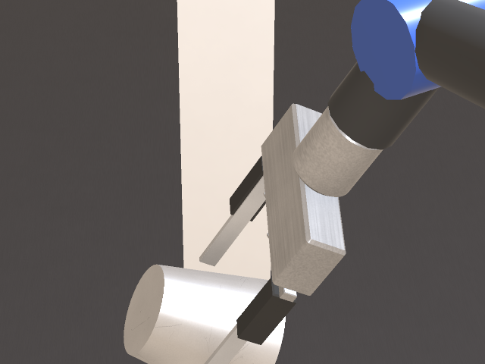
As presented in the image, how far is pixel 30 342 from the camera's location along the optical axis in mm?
2491

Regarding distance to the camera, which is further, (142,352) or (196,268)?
(196,268)

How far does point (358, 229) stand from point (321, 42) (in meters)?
0.774

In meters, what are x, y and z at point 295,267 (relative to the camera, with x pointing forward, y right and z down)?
(0.824, 0.030, 0.048)

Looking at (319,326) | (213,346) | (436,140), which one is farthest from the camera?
(436,140)

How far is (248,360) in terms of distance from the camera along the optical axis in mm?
920

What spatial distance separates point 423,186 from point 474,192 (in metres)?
0.102

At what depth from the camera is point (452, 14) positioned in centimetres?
72.5

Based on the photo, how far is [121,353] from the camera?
8.089ft

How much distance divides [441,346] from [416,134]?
70.3 cm

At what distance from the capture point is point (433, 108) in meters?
3.166

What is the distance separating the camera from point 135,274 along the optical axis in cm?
265.4

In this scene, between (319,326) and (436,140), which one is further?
(436,140)

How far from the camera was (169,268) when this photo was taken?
0.932 metres

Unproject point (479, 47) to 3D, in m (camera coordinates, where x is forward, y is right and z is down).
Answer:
(0.676, 0.110, -0.063)

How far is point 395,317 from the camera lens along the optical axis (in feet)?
8.367

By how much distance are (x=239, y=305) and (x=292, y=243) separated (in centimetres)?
11.1

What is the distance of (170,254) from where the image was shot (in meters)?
2.707

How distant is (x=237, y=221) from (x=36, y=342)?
5.267 ft

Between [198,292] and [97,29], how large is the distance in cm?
261.4

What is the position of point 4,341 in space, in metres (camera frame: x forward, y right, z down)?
(2.492, -0.407, 0.273)

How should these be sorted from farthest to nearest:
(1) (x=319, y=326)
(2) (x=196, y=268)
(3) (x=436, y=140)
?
1. (3) (x=436, y=140)
2. (1) (x=319, y=326)
3. (2) (x=196, y=268)

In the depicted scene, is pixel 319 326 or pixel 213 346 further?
pixel 319 326
